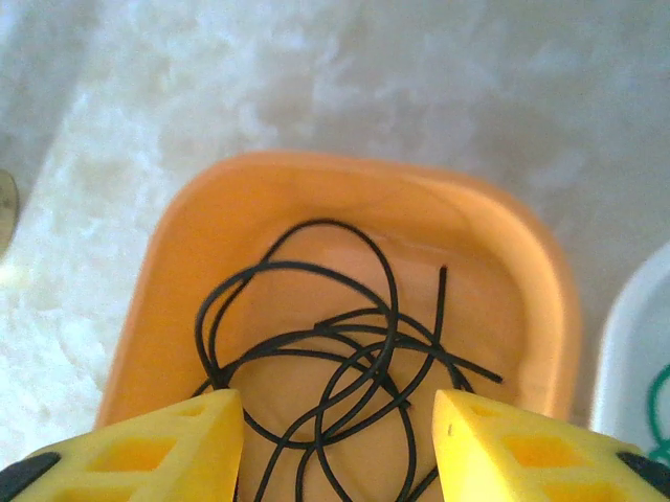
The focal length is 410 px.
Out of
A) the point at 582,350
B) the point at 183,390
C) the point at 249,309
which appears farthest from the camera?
the point at 249,309

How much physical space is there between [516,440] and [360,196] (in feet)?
0.373

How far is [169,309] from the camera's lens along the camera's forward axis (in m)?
0.183

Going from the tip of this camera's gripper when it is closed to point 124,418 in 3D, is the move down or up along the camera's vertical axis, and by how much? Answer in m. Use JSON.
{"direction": "down", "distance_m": 0.034}

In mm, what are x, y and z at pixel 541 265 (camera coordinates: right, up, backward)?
(63, -3, -124)

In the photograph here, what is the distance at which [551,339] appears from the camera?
0.411ft

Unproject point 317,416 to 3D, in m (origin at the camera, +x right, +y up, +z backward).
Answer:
(-0.008, -0.074, -0.189)

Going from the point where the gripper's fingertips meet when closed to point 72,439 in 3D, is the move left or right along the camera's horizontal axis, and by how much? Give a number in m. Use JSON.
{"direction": "left", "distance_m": 0.045}

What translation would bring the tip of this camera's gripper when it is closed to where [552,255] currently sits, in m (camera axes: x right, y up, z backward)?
(0.064, 0.035, -0.029)

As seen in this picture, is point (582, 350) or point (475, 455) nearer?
point (475, 455)

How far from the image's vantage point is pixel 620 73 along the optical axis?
0.608 ft

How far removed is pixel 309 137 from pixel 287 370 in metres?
0.129

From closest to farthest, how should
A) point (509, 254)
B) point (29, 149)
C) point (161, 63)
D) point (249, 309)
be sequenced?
point (509, 254) < point (249, 309) < point (161, 63) < point (29, 149)

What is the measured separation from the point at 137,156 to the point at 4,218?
119mm

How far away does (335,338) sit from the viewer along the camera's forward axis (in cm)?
20.1

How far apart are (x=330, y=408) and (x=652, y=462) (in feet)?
0.497

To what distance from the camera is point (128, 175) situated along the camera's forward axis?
27.9 centimetres

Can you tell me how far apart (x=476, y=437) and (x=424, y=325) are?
0.122 meters

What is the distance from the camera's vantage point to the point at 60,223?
0.961 feet

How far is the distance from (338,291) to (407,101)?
10.7 centimetres

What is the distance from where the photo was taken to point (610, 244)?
174 millimetres

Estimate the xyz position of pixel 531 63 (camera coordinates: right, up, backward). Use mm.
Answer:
(96, 94, -200)

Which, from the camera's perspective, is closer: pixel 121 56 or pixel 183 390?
pixel 183 390

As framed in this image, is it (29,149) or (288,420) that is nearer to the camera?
(288,420)

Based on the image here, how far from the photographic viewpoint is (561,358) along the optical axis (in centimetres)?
11.6

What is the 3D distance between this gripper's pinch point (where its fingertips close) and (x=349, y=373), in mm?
107

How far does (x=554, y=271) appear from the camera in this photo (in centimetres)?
12.1
